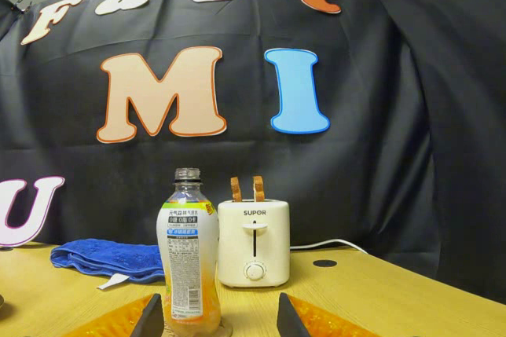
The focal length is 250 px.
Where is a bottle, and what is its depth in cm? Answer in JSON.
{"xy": [188, 217], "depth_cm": 22.5}
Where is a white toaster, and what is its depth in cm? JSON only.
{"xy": [254, 222], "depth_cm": 40.2}
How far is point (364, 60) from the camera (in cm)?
62.1
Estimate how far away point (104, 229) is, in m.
0.718
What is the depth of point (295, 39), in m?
0.659
